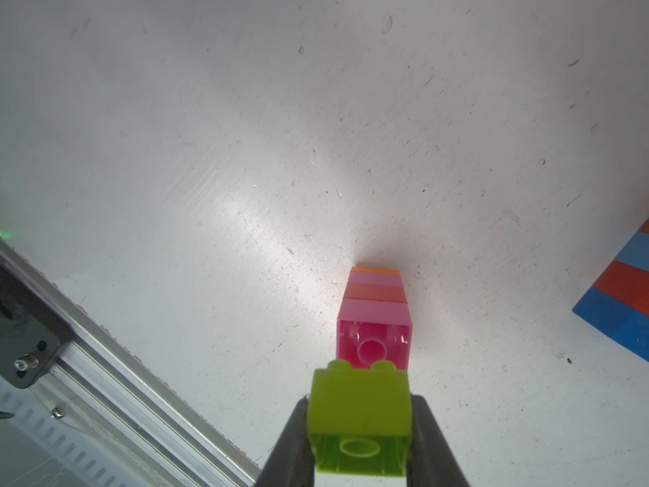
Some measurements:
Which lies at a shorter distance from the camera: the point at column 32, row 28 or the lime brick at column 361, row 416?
The lime brick at column 361, row 416.

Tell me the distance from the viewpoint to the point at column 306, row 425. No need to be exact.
Approx. 7cm.

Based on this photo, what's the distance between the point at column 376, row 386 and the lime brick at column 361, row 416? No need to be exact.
Approx. 1cm.

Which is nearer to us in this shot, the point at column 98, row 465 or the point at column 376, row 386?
The point at column 376, row 386.

